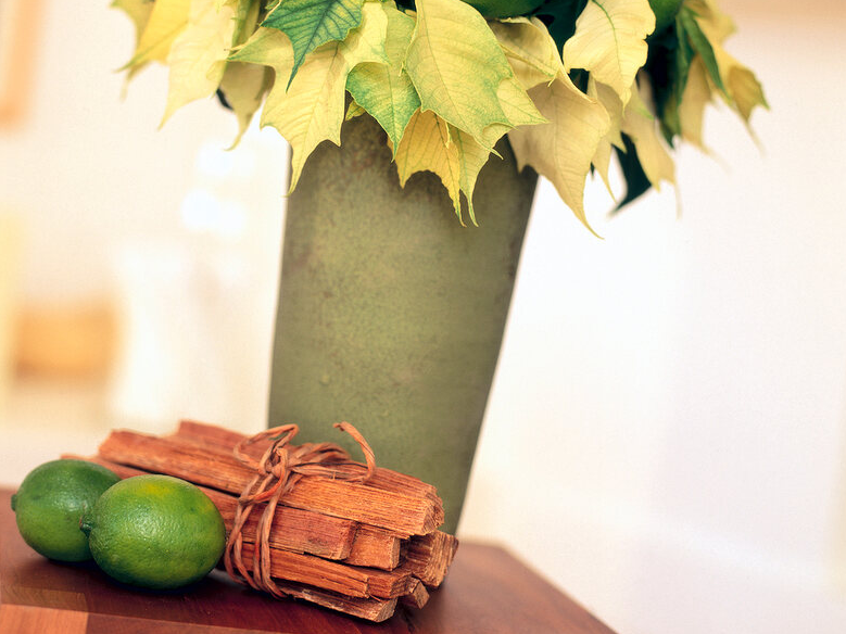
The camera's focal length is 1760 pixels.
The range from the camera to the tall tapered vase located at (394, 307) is 827 millimetres.
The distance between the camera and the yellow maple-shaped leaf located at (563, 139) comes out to 811 millimetres.
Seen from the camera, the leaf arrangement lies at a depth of 767 millimetres.
